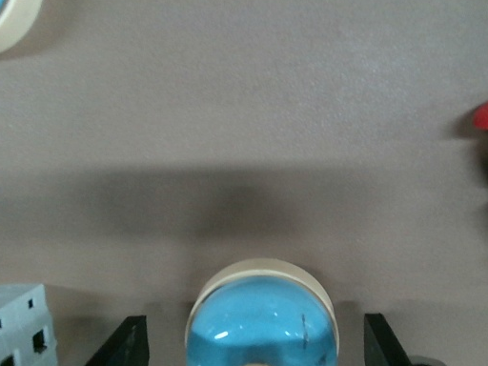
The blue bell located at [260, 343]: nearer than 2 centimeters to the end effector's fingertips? No
